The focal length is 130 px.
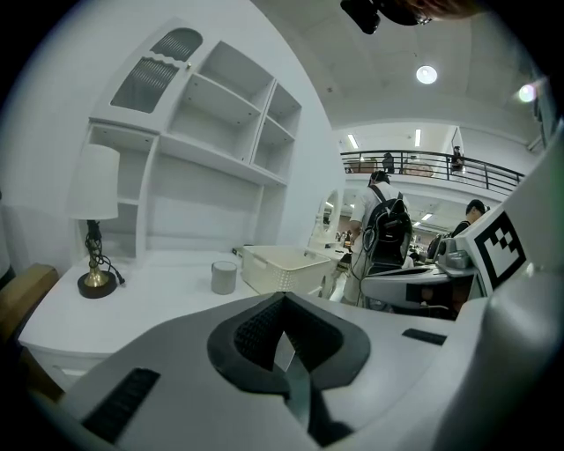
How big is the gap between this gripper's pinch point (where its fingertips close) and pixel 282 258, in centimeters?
62.7

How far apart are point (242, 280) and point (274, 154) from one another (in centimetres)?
85.3

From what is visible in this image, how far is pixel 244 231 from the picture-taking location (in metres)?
0.940

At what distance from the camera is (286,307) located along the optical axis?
98mm

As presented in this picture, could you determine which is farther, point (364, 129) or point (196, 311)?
point (364, 129)

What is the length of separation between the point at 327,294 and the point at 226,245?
1164mm

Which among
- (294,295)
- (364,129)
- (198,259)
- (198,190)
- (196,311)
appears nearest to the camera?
(294,295)

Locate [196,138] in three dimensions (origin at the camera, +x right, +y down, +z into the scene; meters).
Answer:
(-0.469, -0.492, 0.583)

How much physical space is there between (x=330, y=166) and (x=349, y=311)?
6.183 feet

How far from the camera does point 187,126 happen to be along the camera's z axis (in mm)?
525

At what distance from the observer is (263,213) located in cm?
95.4

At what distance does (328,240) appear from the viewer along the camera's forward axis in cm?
179.8

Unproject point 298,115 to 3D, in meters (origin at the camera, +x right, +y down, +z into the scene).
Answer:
(0.117, -0.793, 0.778)

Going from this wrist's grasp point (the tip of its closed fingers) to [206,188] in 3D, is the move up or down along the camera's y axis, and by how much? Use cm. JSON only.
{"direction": "up", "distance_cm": 28.4}

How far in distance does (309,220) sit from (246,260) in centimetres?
113.3

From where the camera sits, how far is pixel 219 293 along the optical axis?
39.3 cm

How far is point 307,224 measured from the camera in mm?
1495

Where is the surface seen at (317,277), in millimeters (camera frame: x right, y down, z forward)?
(156, 216, 548)

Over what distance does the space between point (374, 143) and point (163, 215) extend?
576.4 centimetres

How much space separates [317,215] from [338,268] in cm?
67.6

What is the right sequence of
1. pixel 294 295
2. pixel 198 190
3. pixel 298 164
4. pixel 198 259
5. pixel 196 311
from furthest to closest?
1. pixel 298 164
2. pixel 198 190
3. pixel 198 259
4. pixel 196 311
5. pixel 294 295

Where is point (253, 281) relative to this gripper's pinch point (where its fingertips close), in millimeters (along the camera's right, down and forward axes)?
(-115, 151, 367)

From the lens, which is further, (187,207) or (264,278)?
(187,207)

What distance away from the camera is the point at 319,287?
1.990 ft

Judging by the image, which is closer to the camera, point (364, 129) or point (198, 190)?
point (198, 190)

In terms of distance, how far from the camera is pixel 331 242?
5.802 ft

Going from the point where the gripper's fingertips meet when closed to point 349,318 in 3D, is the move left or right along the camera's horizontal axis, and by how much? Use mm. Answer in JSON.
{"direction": "right", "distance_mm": 29}
